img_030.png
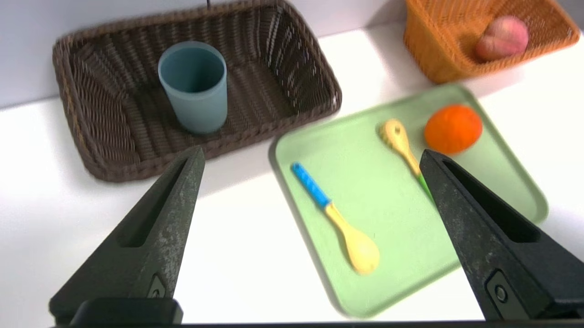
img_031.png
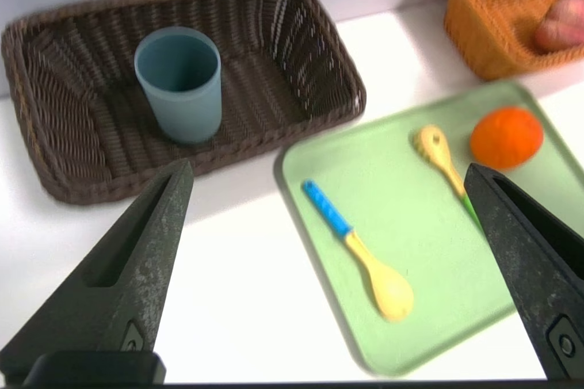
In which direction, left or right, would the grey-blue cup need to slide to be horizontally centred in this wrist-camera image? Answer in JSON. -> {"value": "right"}
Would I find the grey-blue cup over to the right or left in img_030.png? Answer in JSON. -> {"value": "left"}
